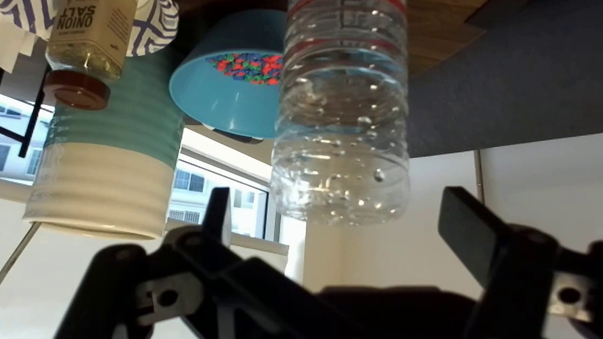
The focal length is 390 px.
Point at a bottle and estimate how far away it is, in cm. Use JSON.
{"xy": [340, 155], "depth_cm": 16.6}
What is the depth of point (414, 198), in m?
1.276
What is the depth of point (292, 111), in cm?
17.6
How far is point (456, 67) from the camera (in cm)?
100.9
